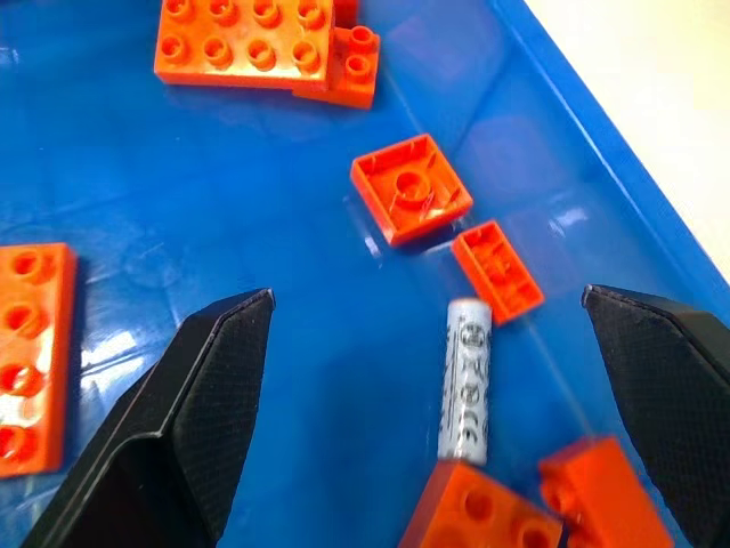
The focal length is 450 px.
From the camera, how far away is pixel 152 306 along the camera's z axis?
0.442 ft

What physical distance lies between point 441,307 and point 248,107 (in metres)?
0.101

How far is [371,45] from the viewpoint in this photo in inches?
6.61

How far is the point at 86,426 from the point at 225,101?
11.7 cm

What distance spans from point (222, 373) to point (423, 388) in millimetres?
79

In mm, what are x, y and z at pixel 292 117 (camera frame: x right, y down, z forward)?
(-26, -58, 168)

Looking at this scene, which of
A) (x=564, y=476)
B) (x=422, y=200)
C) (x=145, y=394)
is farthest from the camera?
(x=422, y=200)

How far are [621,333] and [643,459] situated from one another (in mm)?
23

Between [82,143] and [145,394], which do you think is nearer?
[145,394]

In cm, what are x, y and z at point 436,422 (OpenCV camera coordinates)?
(2.2, 4.4, 13.4)

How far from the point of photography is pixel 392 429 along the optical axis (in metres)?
0.130

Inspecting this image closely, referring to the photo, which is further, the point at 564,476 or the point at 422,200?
the point at 422,200

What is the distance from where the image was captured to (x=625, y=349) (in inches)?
3.43

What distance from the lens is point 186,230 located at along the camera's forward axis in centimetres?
14.5

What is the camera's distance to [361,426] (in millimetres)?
128

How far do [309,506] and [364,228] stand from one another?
86 mm

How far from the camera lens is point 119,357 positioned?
12.8 centimetres

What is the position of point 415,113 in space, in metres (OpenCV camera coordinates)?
(0.021, -0.062, 0.175)

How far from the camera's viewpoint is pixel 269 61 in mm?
153

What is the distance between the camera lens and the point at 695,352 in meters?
0.068

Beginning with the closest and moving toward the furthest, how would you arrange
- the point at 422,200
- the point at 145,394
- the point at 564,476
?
the point at 145,394 < the point at 564,476 < the point at 422,200

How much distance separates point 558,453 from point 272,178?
0.125 meters

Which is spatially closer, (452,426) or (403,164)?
(452,426)
